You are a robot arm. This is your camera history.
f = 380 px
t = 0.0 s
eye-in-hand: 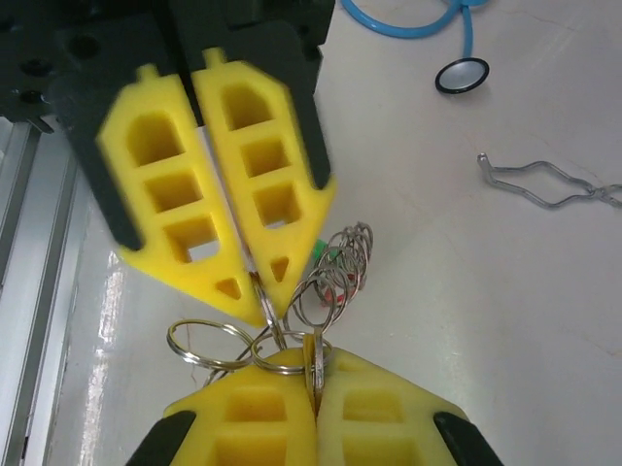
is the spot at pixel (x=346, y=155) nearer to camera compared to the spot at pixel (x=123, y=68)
nope
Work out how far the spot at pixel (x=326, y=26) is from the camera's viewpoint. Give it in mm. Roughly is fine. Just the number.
124
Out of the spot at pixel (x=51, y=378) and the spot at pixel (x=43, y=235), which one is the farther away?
spot at pixel (x=43, y=235)
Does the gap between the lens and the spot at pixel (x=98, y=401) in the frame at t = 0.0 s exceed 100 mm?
yep
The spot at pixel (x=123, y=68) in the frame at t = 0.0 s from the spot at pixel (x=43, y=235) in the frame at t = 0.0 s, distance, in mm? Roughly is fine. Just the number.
207
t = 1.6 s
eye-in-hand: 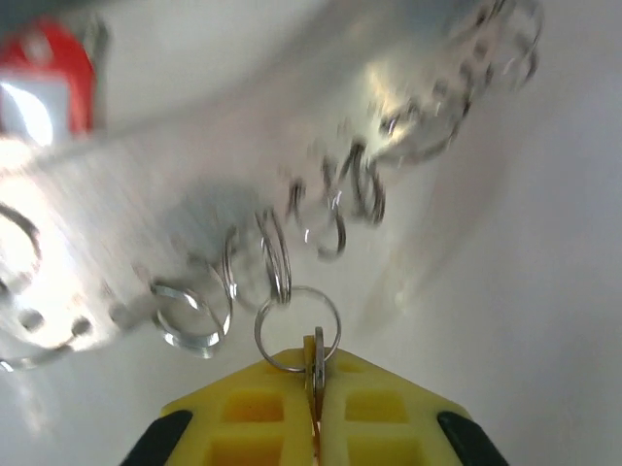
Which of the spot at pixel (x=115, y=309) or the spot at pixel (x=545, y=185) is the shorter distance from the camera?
spot at pixel (x=115, y=309)
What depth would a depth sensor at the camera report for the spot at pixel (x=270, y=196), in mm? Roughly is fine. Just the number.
105
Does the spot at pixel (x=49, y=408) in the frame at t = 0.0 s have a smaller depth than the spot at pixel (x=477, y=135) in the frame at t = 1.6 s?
nope
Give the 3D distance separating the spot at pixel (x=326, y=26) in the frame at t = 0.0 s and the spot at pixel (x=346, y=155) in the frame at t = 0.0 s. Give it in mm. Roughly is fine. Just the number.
179
